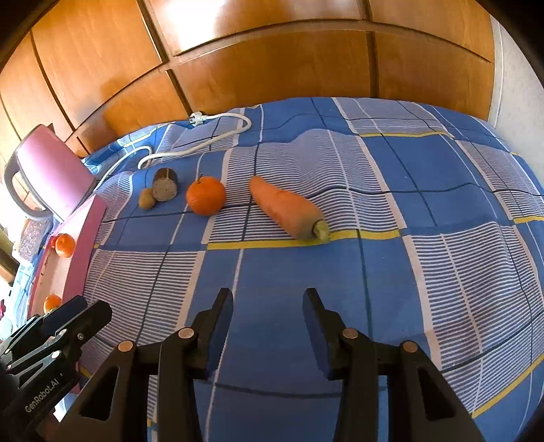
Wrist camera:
(1) The carrot — how wide is it in reality in cm?
Solution: 3 centimeters
(2) From the camera's point of view, is the carrot or the small kiwi located at [146, 201] farther away?
Solution: The small kiwi
